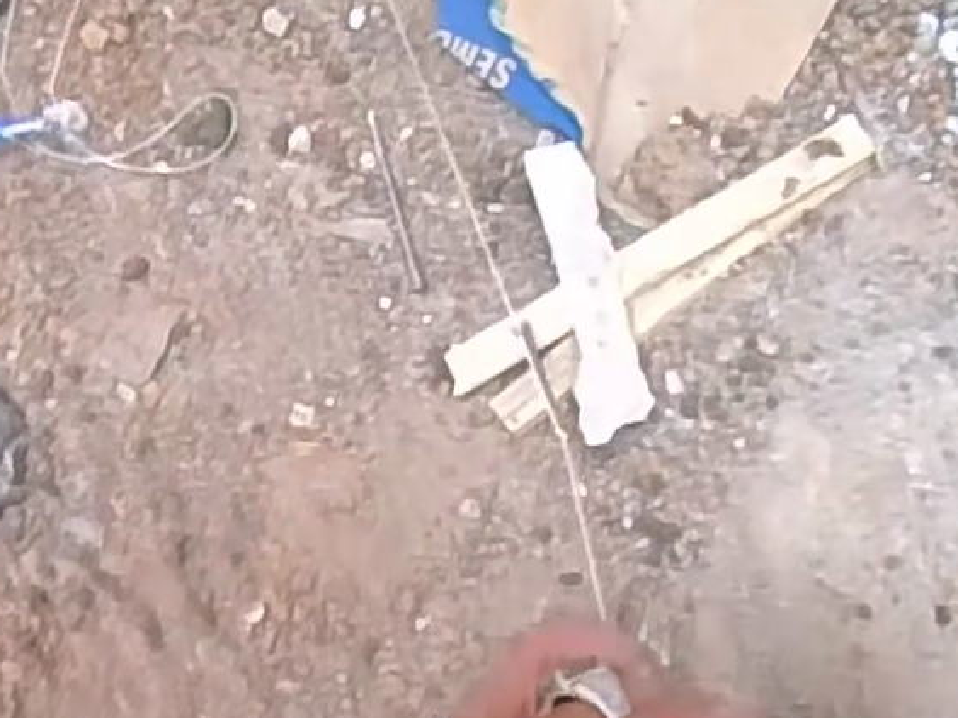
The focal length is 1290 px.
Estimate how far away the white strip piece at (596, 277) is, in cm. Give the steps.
Endpoints: (560, 142), (619, 430)
Physical size ≈ 10.8 cm
Size in the image = sqrt((619 - 560)^2 + (430 - 142)^2) = 294 px
Distance from the camera = focal length * physical size / size in the image = 1290 * 10.8 / 294 = 47.4 cm
